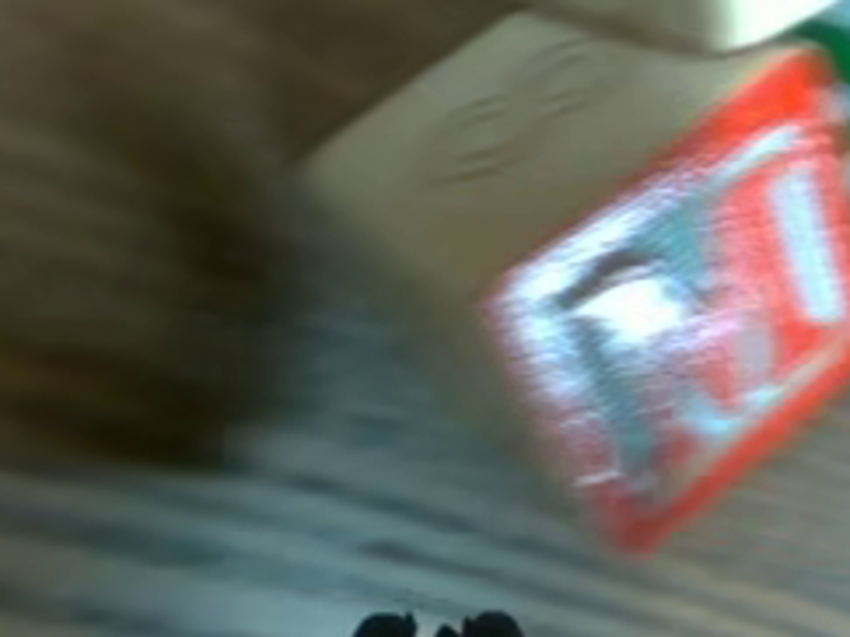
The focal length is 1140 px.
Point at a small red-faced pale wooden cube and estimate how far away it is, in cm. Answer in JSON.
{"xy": [599, 215], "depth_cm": 7.4}
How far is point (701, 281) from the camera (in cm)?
7.9
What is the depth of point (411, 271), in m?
0.082
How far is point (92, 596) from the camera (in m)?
0.100
